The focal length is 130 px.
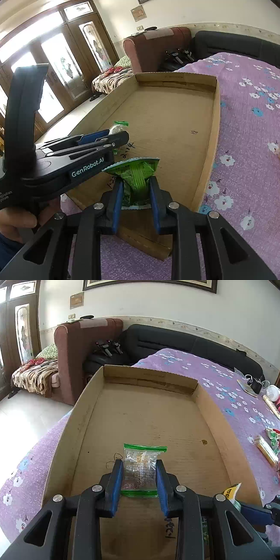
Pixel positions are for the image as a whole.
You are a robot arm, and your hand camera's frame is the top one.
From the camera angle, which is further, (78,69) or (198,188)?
(78,69)

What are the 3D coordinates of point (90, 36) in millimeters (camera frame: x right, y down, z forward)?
(-1114, -2406, 2200)

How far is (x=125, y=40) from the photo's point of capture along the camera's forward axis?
1020 mm

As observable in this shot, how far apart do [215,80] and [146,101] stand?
15.7 centimetres

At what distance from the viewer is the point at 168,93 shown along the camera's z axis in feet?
0.894

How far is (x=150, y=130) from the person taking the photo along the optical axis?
20.7 centimetres

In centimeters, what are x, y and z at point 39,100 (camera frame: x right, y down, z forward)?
(-7.1, -2.9, 7.1)

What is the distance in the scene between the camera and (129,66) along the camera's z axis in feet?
6.731

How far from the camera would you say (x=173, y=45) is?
3.856ft

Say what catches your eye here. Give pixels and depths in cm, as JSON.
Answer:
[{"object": "green snack packet", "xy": [136, 174], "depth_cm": 10.5}]

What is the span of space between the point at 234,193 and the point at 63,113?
3109 millimetres

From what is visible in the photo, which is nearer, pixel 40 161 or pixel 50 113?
pixel 40 161

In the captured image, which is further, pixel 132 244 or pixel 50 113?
pixel 50 113

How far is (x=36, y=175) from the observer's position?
63 mm

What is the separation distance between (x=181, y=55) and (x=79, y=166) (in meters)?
1.475

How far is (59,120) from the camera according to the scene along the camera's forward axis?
2.522 metres

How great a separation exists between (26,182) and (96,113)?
0.644 ft

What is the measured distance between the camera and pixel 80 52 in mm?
2236
